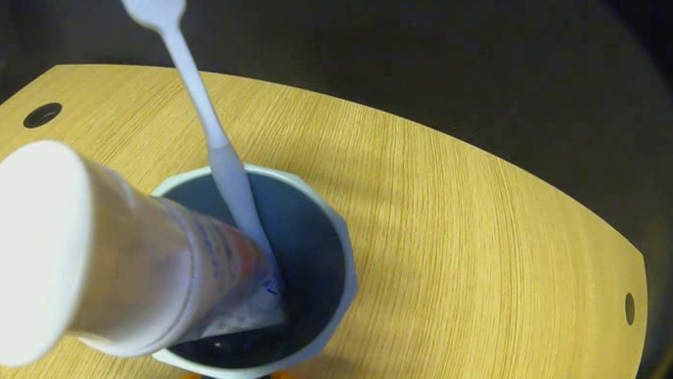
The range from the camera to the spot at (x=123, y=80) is 31 cm.
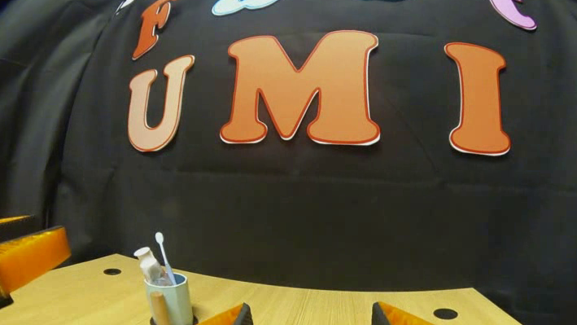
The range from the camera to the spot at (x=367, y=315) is 39 cm.
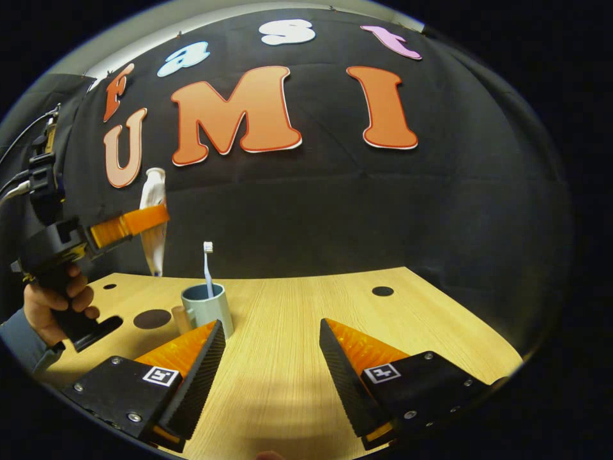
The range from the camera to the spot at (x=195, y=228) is 51 cm.
